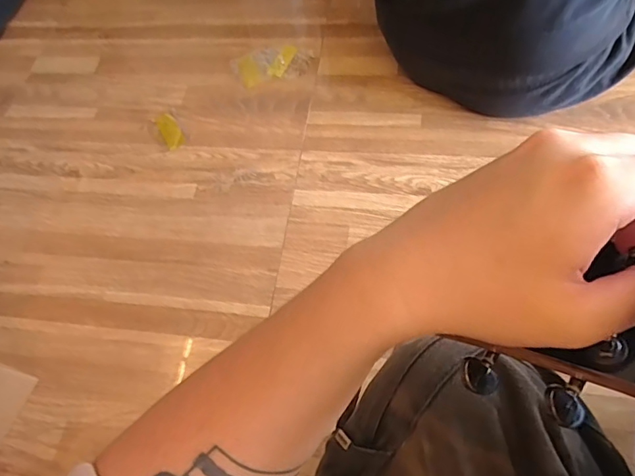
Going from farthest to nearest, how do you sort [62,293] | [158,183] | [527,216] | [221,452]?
[158,183], [62,293], [221,452], [527,216]

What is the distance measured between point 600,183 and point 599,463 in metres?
0.29

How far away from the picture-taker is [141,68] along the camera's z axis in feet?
3.00

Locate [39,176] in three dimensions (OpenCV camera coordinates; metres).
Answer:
(-0.475, -0.105, 0.803)

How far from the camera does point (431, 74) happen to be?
2.347 ft

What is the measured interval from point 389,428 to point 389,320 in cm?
19.6

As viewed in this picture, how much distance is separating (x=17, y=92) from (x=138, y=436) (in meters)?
0.88

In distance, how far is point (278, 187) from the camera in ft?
2.45

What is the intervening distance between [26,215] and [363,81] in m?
0.61

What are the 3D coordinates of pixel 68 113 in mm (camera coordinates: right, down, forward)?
(-459, -230, 869)

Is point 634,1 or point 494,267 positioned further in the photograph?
point 634,1

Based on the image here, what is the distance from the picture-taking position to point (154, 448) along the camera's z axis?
256 mm

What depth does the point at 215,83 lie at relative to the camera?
867 millimetres

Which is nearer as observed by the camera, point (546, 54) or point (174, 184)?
point (546, 54)

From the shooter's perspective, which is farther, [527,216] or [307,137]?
[307,137]

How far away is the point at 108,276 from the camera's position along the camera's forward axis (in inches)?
27.85

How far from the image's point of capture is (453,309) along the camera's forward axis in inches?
7.55

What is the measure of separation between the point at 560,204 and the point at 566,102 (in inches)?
23.93

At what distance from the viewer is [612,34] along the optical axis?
596 mm

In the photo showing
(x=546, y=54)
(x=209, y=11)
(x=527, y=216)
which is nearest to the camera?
(x=527, y=216)

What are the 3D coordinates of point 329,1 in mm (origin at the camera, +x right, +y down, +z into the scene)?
(23, -465, 925)

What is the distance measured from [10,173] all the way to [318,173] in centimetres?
53.2

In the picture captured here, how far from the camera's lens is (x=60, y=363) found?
2.153 ft
